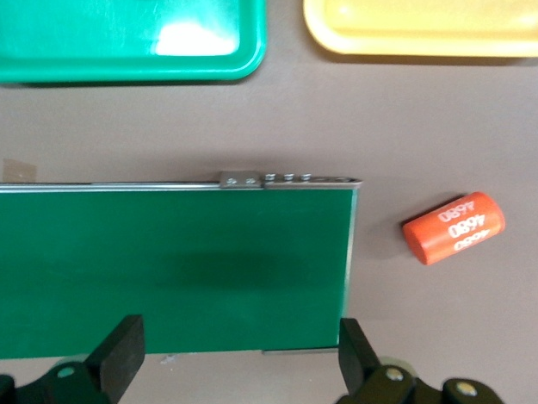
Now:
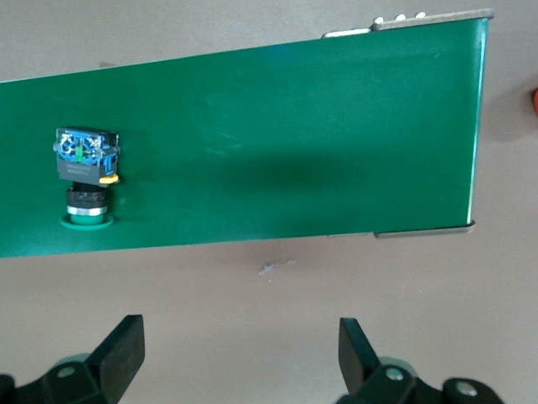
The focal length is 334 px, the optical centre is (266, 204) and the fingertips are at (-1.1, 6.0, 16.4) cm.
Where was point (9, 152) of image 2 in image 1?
out of view
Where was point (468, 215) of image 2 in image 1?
[339, 338]
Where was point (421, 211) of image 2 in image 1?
[300, 333]
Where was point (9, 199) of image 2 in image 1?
out of view
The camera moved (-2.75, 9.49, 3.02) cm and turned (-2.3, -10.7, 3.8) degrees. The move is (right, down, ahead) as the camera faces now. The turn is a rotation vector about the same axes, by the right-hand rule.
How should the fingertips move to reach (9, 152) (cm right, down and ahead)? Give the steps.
Same point in image 1: out of view, so can't triangulate
Depth by eye ≈ 27.2 cm
Right of the camera ≈ -21.2 cm
Down from the camera ≈ -4.3 cm
From the fingertips = (right, down, depth) − fingertips = (-21.2, -4.3, 27.2) − (-1.1, 6.0, 16.4) = (-20.1, -10.3, 10.8) cm
If I closed now, would that point be between the fingertips? no
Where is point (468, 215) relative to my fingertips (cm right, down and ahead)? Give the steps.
Same point in image 1: (339, 338)
Lens distortion: small
Without the rotation = (339, 338) rotated by (2.3, 10.7, -3.8) degrees = (415, 323)
Shift in y = 323 − 215 = 108 px
Pixels from centre = 323 − 204 = 119 px
Depth = (focal length × move down − pixels from centre × move ahead) ÷ shift = (334 × 9.49 − 119 × 3.02) ÷ 108 = (3169.66 − 359.38) ÷ 108 = 2810.28 ÷ 108 = 26.0 cm
Right of the camera ≈ 15.9 cm
Down from the camera ≈ 0.9 cm
From the fingertips = (right, down, depth) − fingertips = (15.9, 0.9, 26.0) − (-1.1, 6.0, 16.4) = (17.0, -5.1, 9.6) cm
If I closed now, would that point be between the fingertips? no
